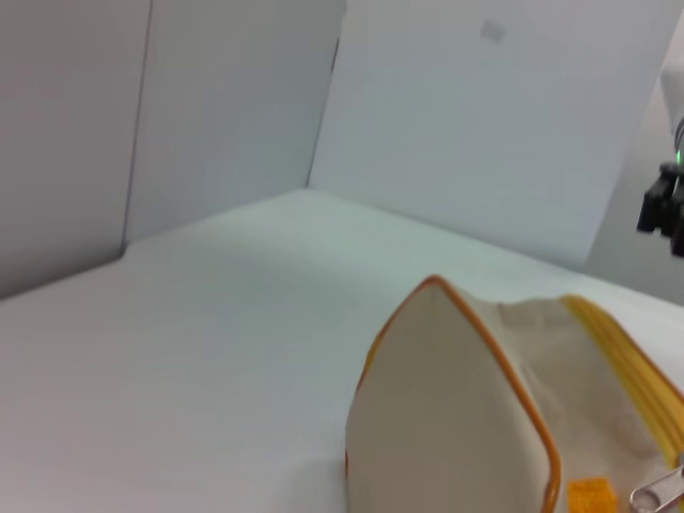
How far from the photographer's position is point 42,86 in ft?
1.498

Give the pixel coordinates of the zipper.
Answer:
(631, 364)

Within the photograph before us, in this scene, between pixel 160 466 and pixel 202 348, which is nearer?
pixel 160 466

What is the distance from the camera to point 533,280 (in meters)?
0.785

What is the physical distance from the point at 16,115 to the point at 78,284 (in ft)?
0.453

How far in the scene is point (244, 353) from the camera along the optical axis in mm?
475

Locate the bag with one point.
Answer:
[460, 418]

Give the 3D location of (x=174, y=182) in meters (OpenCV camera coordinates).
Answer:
(-0.159, -0.077, 0.650)

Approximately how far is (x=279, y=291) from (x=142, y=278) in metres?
0.120

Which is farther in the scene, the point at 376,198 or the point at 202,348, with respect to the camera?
the point at 376,198

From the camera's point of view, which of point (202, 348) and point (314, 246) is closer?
point (202, 348)

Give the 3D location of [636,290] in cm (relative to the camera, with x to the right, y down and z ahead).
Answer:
(42.6, 4.4, 92.8)

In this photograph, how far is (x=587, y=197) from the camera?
0.848m

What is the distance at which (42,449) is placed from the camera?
339mm

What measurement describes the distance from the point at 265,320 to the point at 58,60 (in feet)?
0.803

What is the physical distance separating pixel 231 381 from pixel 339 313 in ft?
0.523

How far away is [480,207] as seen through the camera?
900 mm

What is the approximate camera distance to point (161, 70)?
1.883 ft

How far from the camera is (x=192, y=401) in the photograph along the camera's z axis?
406 mm
